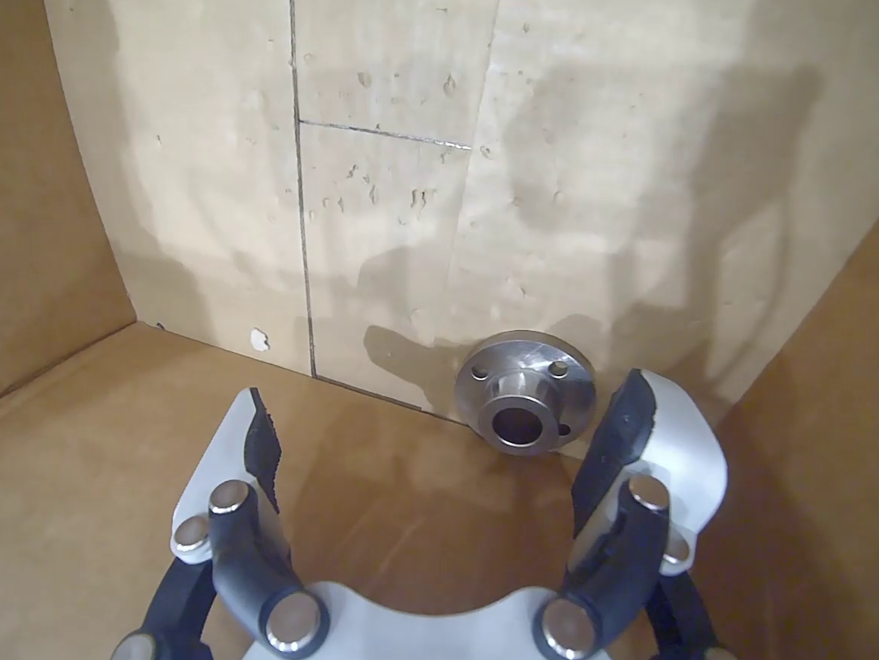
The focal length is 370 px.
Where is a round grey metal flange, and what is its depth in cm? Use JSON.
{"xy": [527, 400], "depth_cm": 14.6}
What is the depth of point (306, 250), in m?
0.153
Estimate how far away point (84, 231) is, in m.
0.167
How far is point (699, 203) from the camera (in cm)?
10.5
